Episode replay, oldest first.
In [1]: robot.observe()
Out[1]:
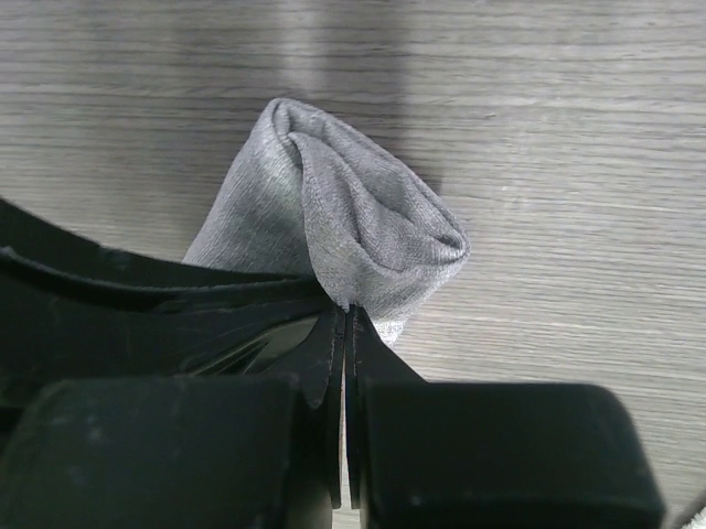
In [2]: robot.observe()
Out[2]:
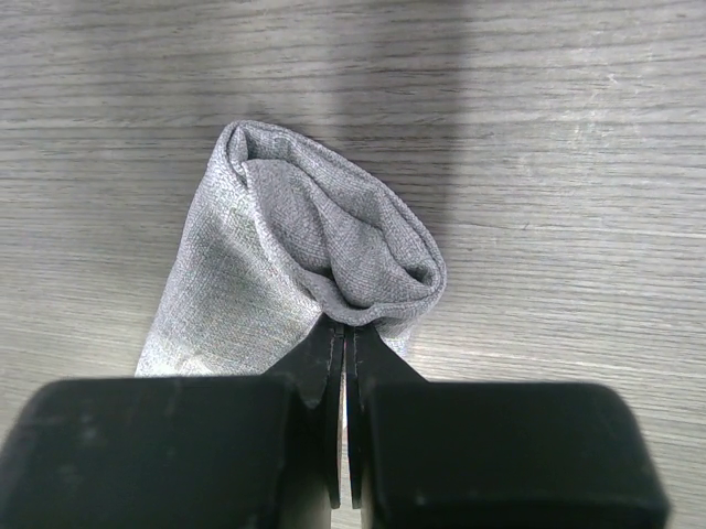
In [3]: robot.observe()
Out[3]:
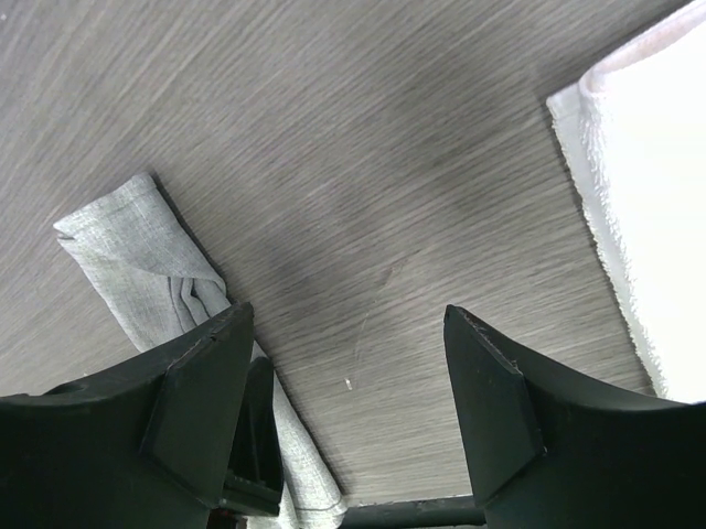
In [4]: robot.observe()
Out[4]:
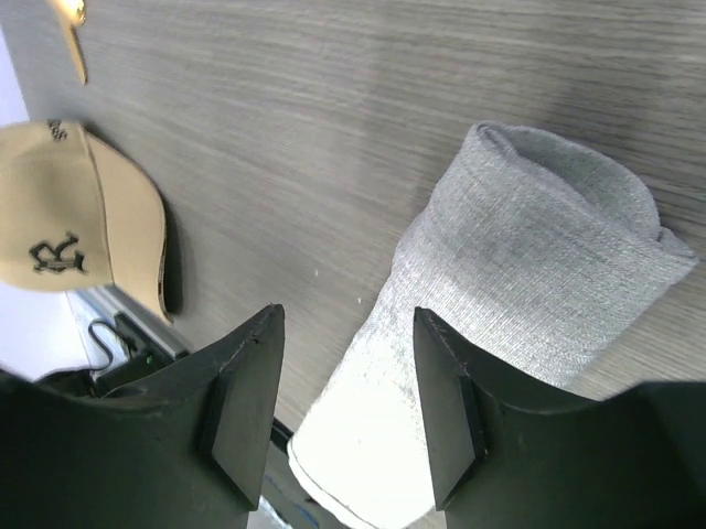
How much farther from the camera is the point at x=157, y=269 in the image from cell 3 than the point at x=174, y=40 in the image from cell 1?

10.9 cm.

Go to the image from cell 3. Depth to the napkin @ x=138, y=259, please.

About 23.9 cm.

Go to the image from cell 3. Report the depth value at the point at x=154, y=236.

About 23.4 cm.

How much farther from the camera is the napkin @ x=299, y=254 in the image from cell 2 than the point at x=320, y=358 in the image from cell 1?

3.1 cm.

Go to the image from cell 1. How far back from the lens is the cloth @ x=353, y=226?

About 12.7 cm.

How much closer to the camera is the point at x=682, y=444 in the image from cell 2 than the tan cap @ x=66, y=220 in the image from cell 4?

21.4 cm.

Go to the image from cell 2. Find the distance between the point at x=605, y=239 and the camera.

About 12.4 cm.

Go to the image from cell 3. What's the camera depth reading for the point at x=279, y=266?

About 23.8 cm.

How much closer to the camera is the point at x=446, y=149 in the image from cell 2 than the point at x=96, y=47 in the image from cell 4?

22.0 cm.

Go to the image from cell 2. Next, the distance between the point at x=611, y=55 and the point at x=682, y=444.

About 14.6 cm.

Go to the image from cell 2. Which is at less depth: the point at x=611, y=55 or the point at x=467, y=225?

The point at x=611, y=55.

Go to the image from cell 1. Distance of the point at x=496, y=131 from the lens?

About 13.6 cm.

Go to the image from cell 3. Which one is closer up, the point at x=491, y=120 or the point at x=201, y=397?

The point at x=201, y=397.

